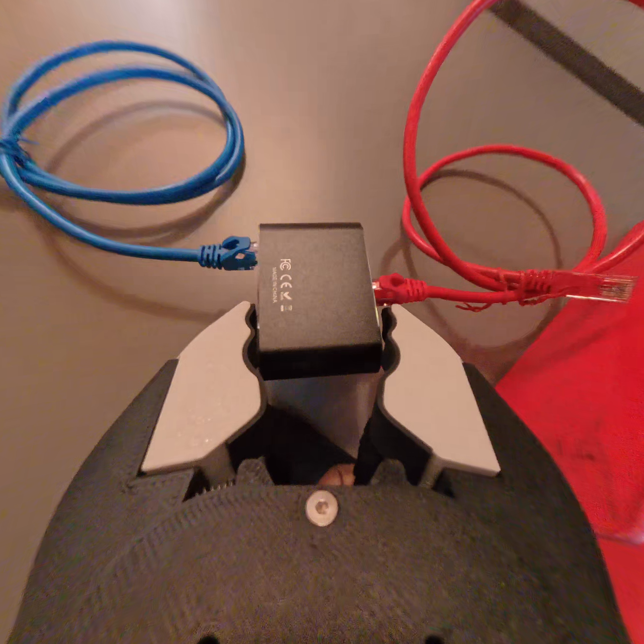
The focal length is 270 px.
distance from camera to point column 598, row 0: 0.303 m
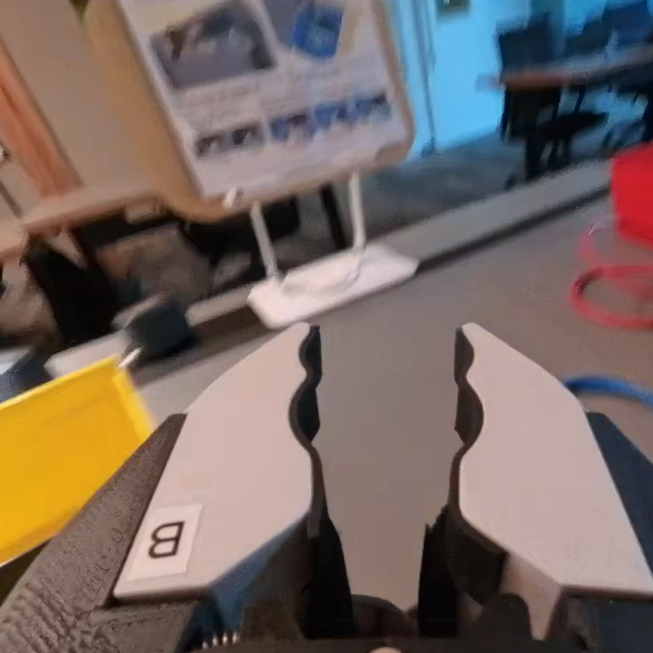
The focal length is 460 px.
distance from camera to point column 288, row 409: 0.094 m
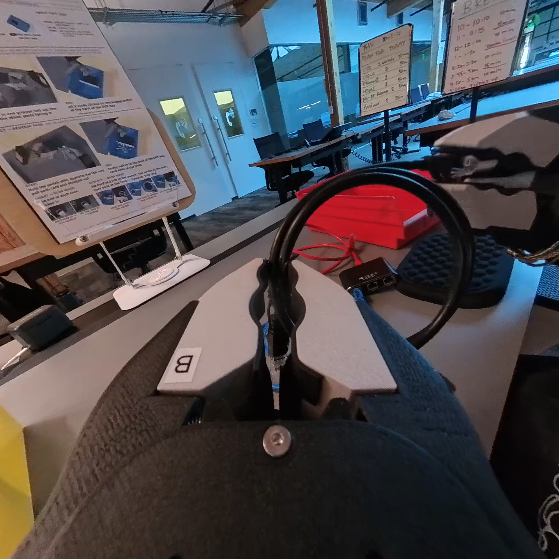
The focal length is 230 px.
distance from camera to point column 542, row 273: 0.332 m
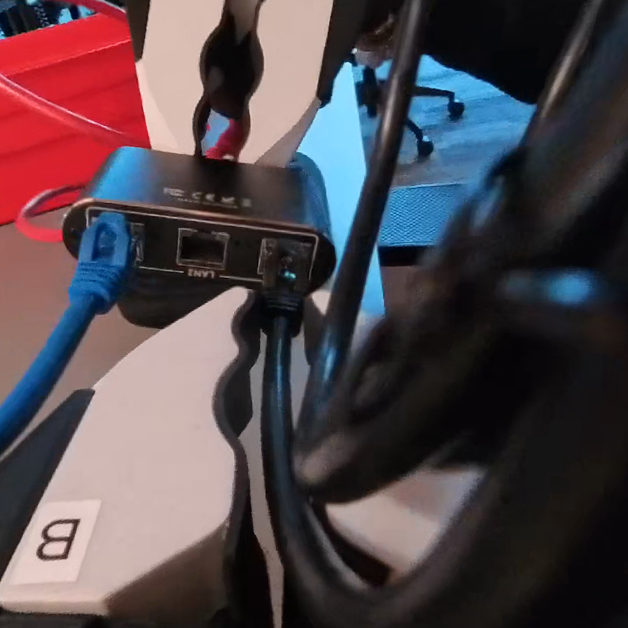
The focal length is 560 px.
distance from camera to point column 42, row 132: 0.407 m
